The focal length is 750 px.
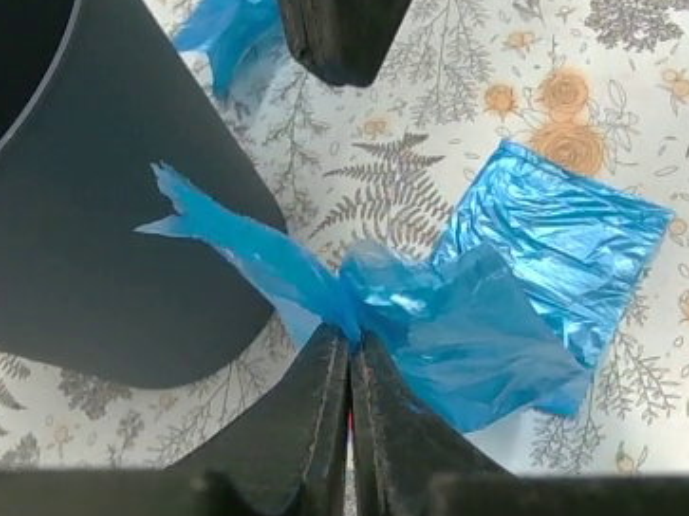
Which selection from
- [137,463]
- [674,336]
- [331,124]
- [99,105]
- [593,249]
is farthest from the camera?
[331,124]

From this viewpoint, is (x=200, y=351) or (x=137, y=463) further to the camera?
(x=137, y=463)

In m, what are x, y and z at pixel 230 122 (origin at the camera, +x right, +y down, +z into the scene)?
(-0.079, -0.094, 0.517)

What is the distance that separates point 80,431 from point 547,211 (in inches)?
12.29

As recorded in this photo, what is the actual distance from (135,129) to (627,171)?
28.1 centimetres

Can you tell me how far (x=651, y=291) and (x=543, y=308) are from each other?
5.8 cm

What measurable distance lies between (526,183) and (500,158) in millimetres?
24

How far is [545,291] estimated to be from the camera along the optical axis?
0.409 m

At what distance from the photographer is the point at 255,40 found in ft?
1.708

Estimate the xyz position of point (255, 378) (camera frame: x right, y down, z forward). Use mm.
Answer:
(-52, 71, 442)

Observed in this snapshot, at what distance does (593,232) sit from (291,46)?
1.047ft

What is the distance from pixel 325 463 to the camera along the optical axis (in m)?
0.081

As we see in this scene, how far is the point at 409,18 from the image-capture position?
1.660 ft

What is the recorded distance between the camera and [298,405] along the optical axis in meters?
0.099

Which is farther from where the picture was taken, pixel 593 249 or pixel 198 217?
pixel 593 249

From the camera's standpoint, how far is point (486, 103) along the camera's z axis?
1.528 feet

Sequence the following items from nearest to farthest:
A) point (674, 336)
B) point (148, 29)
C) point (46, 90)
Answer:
point (46, 90)
point (148, 29)
point (674, 336)

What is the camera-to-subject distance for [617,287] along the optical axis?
39.9 cm

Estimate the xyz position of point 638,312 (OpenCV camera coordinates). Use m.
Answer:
(0.157, 0.029, 0.394)

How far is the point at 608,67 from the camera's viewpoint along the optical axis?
1.481 feet

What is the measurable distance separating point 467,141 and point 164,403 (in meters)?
0.245

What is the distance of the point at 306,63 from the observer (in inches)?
5.21

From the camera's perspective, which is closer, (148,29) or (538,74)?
(148,29)
